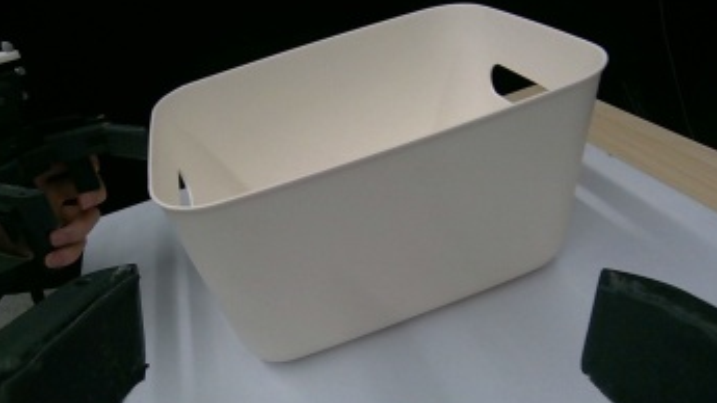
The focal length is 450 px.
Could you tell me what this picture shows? A cream-coloured bin with cut-out handles sits on a pale surface between two dark gripper fingers, with part of a person's hand visible at the left.
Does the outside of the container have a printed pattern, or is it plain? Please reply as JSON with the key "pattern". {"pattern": "plain"}
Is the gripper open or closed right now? It's open.
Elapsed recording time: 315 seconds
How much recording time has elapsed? 315 seconds
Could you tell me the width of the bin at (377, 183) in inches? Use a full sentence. Width-wise, the bin at (377, 183) comes in at 9.0 in.
